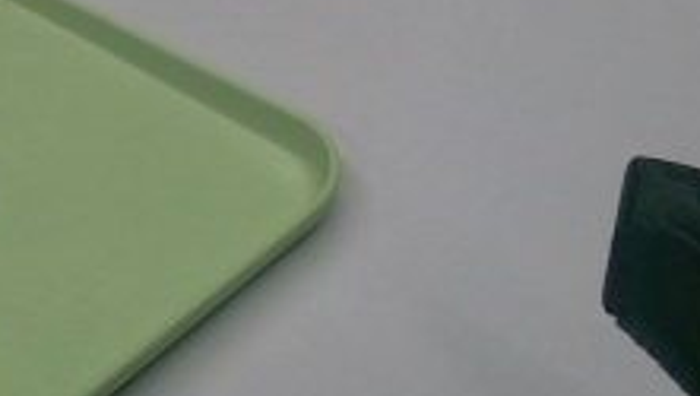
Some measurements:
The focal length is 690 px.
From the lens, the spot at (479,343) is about 7.7 inches away.
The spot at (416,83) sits 11.2 inches from the camera.
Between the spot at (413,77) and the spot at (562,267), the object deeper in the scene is the spot at (413,77).
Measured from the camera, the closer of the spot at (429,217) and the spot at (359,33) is the spot at (429,217).
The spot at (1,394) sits 6.7 inches from the camera.
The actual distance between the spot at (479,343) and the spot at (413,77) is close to 5.1 inches.
